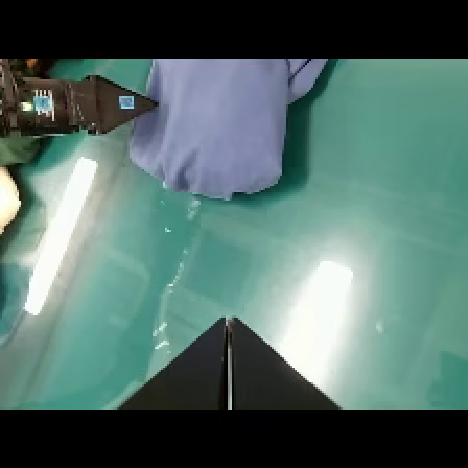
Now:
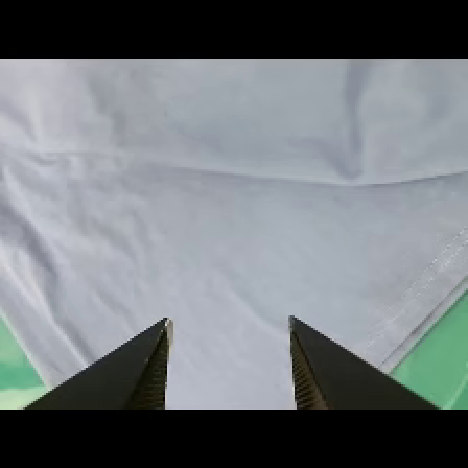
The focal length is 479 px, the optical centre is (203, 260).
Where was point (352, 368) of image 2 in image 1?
on the gripper
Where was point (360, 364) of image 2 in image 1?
on the gripper
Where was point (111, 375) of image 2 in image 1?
on the gripper
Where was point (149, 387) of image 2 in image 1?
on the gripper
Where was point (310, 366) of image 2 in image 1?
on the gripper
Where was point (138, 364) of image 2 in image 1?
on the gripper
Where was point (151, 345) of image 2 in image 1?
on the gripper
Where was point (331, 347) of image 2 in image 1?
on the gripper
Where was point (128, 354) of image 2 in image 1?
on the gripper
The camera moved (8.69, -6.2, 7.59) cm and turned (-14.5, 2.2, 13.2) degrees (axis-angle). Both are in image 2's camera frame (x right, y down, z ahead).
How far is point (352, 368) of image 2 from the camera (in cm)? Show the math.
Same point in image 1: it moves with the camera, so can't triangulate
Depth by eye ≈ 12.7 cm
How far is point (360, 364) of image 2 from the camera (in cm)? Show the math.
Same point in image 1: it moves with the camera, so can't triangulate
Depth by eye ≈ 13.0 cm
